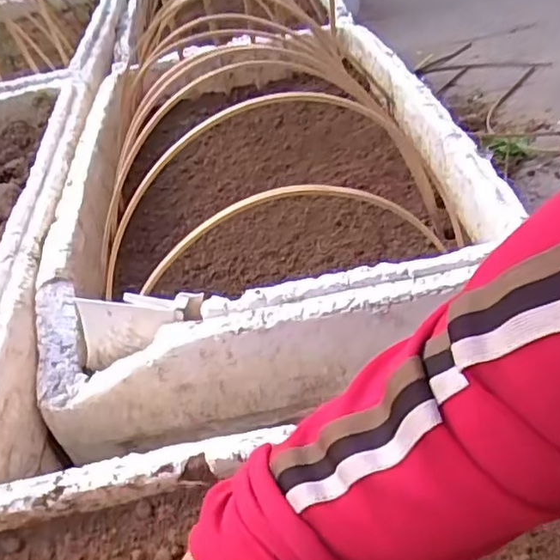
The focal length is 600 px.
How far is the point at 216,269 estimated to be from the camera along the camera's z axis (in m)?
0.697

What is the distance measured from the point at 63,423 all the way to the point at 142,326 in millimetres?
112

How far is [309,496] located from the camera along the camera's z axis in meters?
0.269

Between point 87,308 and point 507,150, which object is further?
point 507,150

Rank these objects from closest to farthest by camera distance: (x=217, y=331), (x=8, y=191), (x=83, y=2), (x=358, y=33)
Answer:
(x=217, y=331) < (x=8, y=191) < (x=358, y=33) < (x=83, y=2)

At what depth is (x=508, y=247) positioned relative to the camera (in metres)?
0.257

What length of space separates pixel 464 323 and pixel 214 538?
0.158 m

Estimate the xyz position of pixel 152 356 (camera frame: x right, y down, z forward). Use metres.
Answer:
(-0.108, 0.064, 0.504)

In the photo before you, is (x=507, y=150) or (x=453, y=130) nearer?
(x=453, y=130)

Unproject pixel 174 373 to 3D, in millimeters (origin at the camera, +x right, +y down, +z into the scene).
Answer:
(-90, 79, 508)

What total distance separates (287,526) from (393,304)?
25.9cm

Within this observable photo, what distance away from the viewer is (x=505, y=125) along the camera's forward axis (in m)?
1.414

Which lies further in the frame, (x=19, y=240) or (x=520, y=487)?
(x=19, y=240)

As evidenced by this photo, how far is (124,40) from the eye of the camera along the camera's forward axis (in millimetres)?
1342

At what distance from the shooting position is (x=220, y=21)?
770mm

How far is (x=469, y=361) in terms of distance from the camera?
22.4 centimetres

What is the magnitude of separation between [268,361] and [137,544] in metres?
0.178

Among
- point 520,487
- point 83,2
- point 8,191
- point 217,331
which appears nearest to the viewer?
point 520,487

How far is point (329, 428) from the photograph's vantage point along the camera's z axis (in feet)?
0.896

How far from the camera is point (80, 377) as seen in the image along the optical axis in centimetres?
55.2

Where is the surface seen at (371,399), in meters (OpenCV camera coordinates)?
(0.042, 0.055, 0.276)

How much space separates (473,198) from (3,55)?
1.431m

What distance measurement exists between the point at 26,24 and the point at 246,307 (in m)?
1.046
